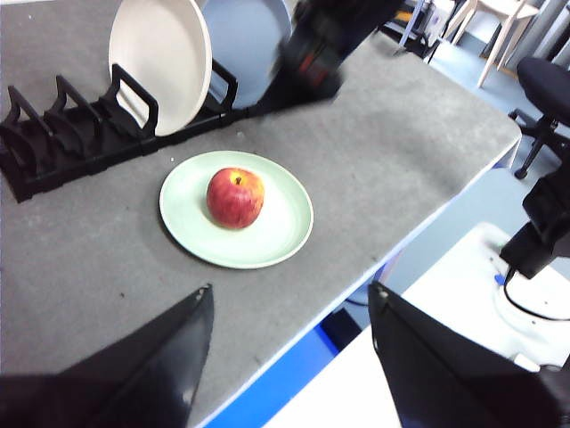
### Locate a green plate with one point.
column 277, row 227

